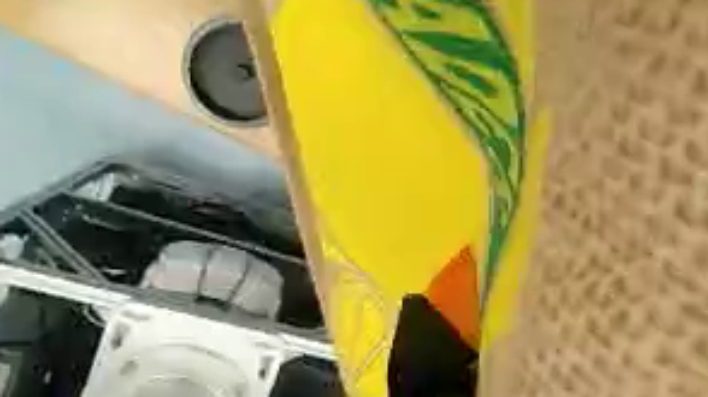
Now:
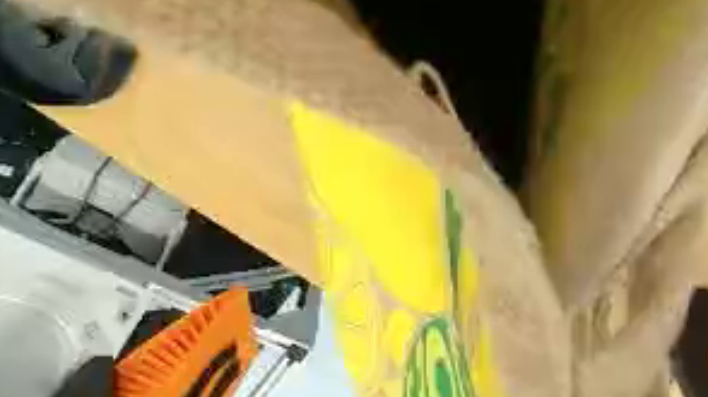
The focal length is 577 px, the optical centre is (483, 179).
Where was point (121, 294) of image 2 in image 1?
[260, 349]
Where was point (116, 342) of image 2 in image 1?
out of view
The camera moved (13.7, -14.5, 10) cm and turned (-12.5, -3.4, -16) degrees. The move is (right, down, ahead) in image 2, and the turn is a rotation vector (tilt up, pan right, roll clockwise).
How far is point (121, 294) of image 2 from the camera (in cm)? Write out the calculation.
Same point in image 1: (260, 349)
Lens distortion: small
With the camera's turn undone = (260, 349) rotated by (12.5, 3.4, 16) degrees = (285, 159)
Disparity in x = 285 - 121 = 164 px
Pixels from centre = 285 - 483 = -198 px
Depth = (focal length * move right - pixels from centre * move ahead) / disparity = (577 * 13.7 - (-198) * 10) / 164 = (7904.9 - (-1980)) / 164 = 9884.9 / 164 = 60.3 cm
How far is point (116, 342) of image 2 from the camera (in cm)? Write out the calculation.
Same point in image 1: out of view, so can't triangulate
Estimated depth: about 62.8 cm
